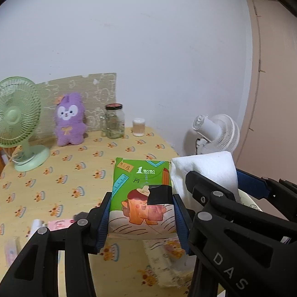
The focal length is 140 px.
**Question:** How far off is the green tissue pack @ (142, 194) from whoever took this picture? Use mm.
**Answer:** about 103 millimeters

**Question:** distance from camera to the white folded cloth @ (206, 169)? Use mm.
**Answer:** about 116 millimeters

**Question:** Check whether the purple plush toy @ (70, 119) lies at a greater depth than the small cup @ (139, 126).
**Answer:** no

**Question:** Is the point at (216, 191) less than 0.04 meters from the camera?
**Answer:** no

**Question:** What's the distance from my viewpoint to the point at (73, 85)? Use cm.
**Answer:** about 51 centimeters

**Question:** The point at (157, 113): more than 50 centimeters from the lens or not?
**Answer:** yes

